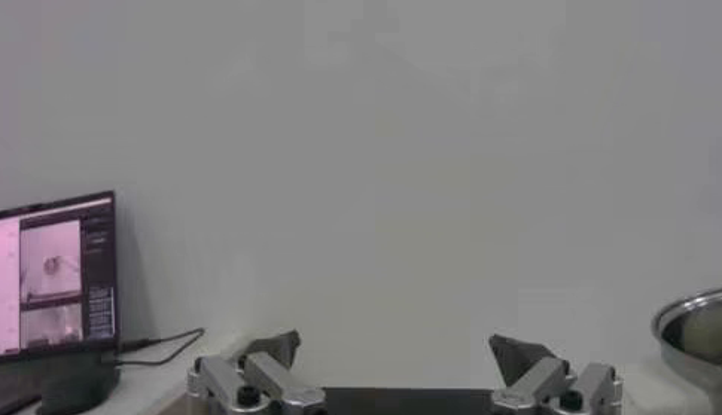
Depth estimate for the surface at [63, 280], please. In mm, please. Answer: Around 779 mm.
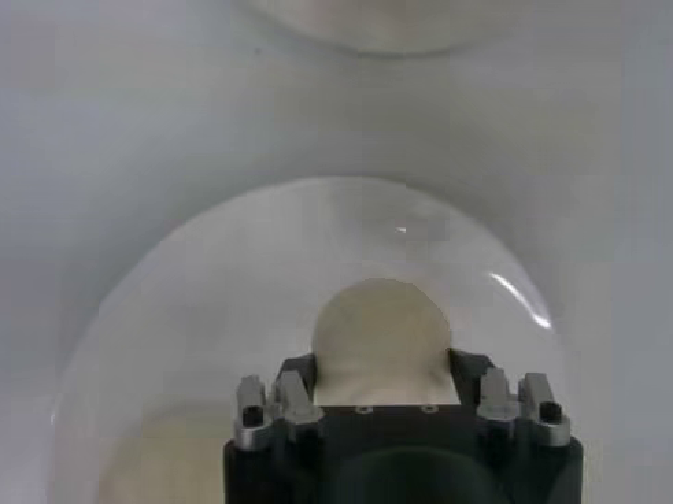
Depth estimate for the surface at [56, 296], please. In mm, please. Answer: Around 260 mm.
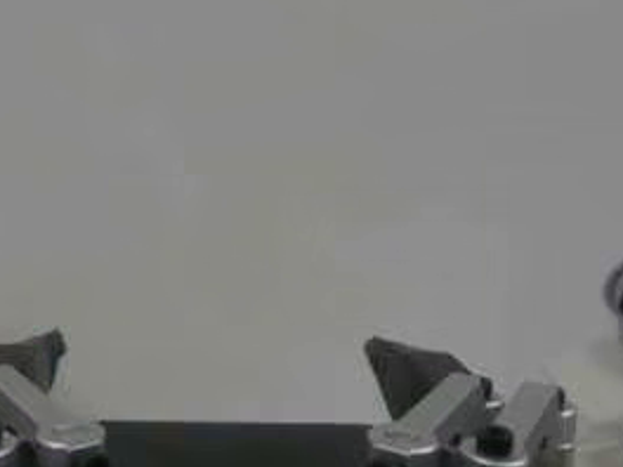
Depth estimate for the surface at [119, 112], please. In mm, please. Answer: Around 702 mm.
